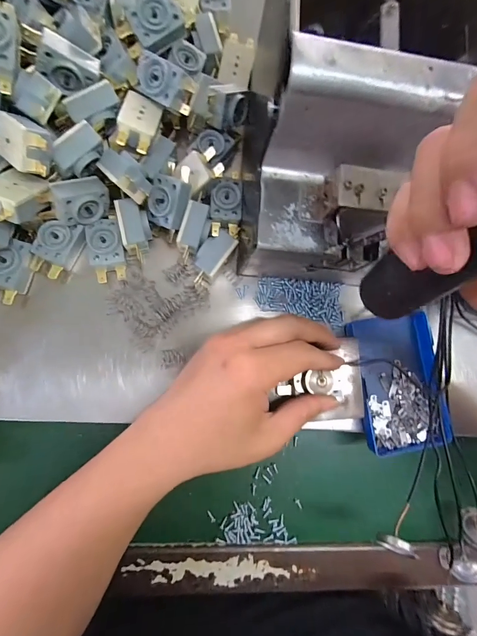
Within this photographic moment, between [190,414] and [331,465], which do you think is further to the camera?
[331,465]

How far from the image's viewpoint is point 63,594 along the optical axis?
0.667 ft

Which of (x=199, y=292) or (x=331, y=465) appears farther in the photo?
(x=331, y=465)

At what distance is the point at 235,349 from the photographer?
19.6cm

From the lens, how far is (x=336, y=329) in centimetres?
28.0

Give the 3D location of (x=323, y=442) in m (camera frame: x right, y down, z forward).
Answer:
(0.079, 0.115, 0.293)

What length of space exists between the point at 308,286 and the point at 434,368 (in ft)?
0.419

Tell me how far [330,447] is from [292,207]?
0.216 meters

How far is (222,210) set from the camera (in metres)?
0.262

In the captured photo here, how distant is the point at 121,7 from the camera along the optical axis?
23.8 centimetres

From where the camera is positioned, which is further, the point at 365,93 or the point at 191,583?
the point at 191,583

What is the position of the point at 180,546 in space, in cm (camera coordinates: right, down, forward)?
(-4.9, 19.2, 26.6)

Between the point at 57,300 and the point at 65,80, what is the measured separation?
6.18 inches

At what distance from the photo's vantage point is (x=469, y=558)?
0.905ft

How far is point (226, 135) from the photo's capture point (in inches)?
10.61

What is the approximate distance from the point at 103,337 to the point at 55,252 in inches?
2.86

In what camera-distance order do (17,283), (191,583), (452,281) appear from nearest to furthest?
(452,281)
(17,283)
(191,583)

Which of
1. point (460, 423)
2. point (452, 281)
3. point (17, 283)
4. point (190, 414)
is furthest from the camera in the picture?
point (460, 423)

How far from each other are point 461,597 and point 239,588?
0.960 metres

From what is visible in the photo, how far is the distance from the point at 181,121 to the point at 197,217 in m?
0.094

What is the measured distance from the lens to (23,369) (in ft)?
0.791

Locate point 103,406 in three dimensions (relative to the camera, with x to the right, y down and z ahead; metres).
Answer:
(-0.104, 0.068, 0.244)

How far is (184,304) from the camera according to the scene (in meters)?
0.262
